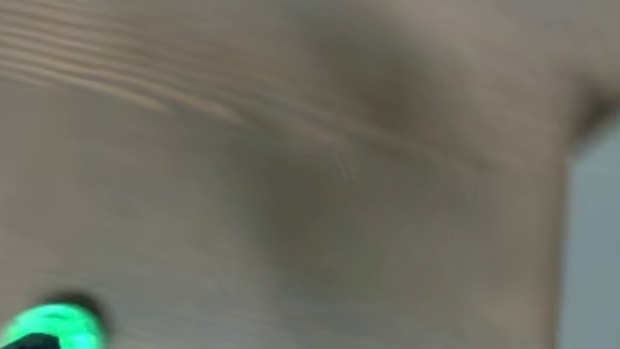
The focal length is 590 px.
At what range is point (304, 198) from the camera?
1.338 ft

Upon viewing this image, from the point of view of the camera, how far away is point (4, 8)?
443 millimetres

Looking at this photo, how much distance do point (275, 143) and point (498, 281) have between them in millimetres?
182

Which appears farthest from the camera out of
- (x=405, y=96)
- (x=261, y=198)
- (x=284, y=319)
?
(x=405, y=96)

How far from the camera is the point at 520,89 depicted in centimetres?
44.6

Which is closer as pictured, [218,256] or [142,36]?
[218,256]

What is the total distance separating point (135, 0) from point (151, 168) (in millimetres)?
139

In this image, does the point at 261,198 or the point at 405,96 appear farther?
the point at 405,96

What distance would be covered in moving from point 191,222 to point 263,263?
5.6 cm

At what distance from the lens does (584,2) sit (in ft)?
1.566

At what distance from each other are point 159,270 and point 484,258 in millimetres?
219

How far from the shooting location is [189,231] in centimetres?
39.5

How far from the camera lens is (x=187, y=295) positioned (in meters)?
0.381

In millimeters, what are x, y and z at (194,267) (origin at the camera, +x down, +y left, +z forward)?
(60, 75, 388)

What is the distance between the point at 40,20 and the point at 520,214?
15.02 inches

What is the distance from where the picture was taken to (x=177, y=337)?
0.373 meters

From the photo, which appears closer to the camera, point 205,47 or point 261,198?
point 261,198

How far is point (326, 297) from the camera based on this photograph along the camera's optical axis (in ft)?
1.267

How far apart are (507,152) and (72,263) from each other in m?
0.312

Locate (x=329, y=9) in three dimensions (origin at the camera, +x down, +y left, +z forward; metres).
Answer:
(-0.130, -0.016, 0.459)

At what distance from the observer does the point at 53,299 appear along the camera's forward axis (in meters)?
0.375

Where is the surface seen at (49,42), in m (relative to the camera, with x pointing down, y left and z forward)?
(-0.098, 0.192, 0.435)

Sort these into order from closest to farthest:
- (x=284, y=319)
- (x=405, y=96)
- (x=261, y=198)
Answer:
1. (x=284, y=319)
2. (x=261, y=198)
3. (x=405, y=96)
